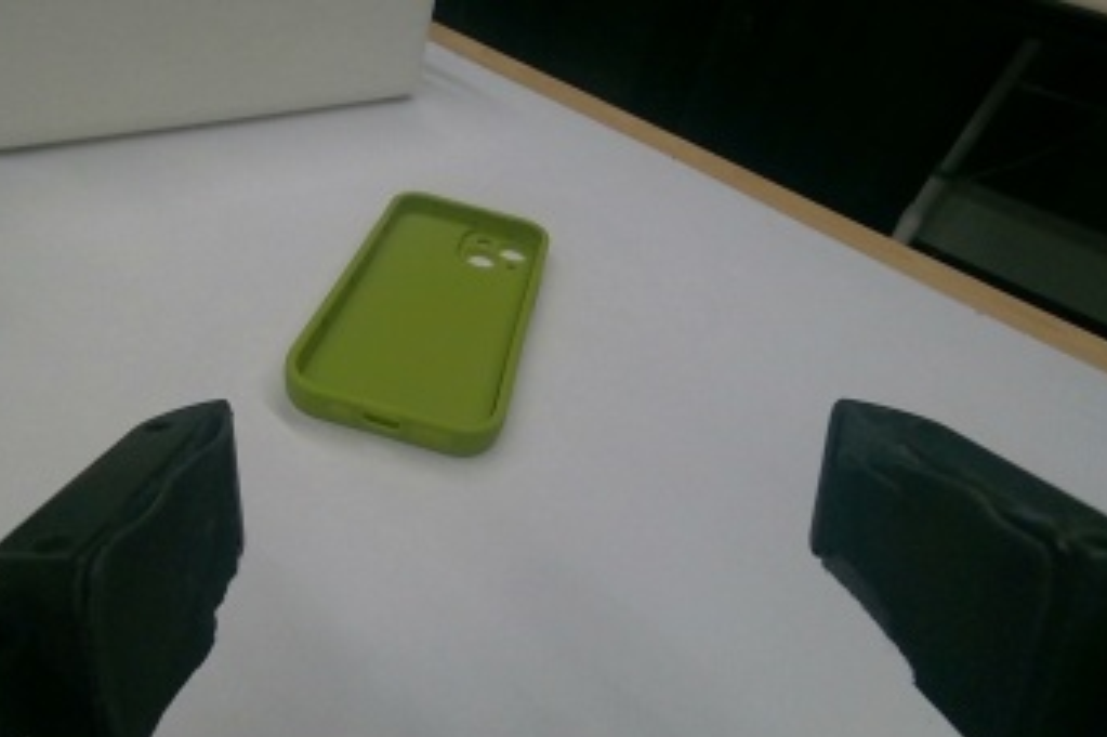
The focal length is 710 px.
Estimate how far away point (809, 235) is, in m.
0.415
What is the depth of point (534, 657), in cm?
18.5
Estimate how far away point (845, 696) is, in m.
0.192
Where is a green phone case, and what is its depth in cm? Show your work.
Position in the image: (404, 355)
Edges: (330, 295), (522, 345)
Span in pixels = √((522 − 330)² + (345 − 295)²) = 198 px
Physical span ≈ 7.5 cm
Depth = focal length × physical span / span in pixels = 710 × 7.5 / 198 = 26.9 cm
